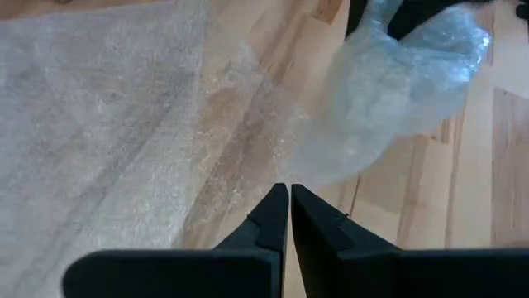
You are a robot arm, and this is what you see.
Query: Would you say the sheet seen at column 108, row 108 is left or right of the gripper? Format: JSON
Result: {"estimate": "left"}
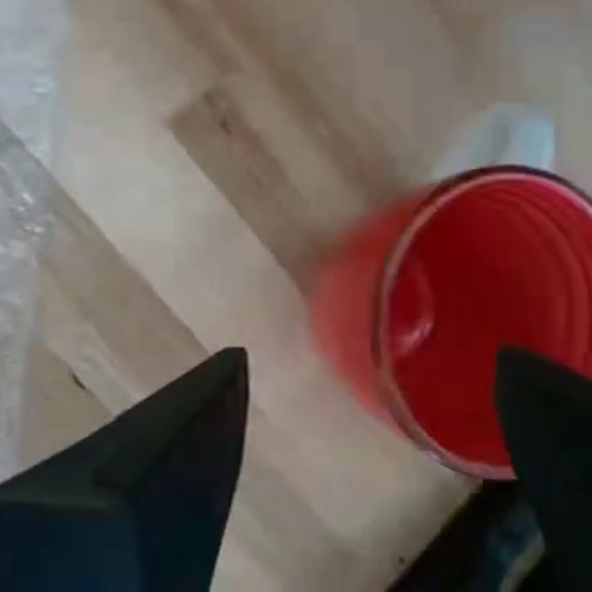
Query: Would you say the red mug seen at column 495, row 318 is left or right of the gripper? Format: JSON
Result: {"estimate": "right"}
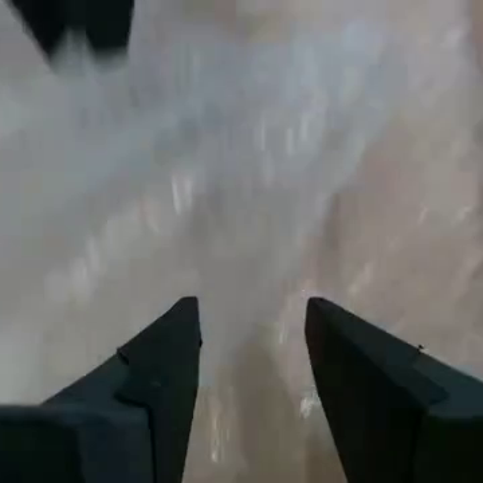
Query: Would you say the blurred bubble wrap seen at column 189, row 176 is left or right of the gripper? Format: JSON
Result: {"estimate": "left"}
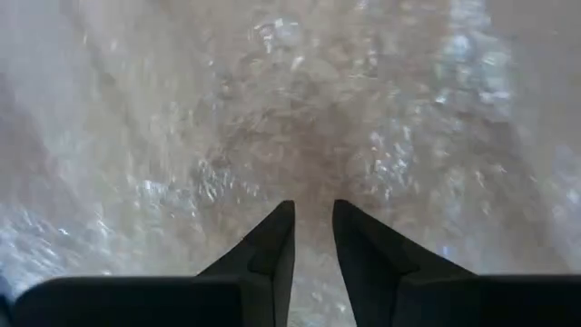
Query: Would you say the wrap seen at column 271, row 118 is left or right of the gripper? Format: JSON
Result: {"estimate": "left"}
